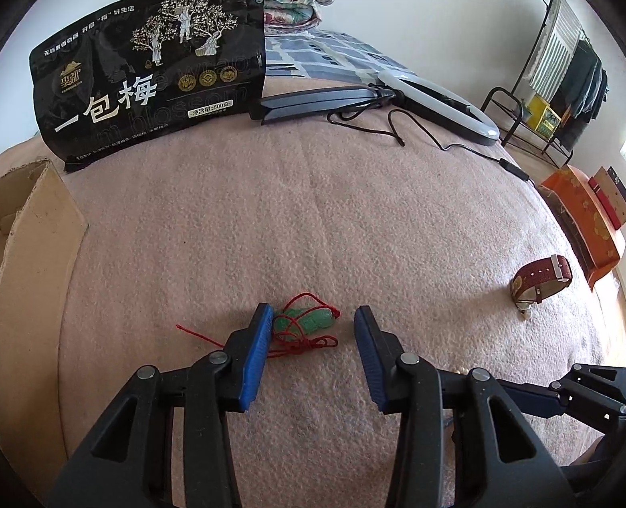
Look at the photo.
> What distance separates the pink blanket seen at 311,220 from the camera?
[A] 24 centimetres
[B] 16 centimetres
B
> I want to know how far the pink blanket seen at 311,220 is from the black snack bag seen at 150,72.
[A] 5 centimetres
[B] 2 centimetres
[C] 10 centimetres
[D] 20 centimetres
D
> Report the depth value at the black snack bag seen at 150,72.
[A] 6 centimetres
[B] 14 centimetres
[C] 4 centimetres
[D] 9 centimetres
B
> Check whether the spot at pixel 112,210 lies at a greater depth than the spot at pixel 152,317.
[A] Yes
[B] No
A
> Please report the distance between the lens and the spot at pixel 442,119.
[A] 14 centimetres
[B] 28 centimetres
B
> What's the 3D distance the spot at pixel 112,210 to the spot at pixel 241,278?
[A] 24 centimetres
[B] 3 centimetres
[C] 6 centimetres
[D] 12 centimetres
D
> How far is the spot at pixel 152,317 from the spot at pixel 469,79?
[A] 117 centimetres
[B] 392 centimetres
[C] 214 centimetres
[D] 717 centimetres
C
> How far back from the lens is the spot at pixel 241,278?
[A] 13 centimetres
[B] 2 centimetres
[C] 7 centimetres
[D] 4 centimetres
A
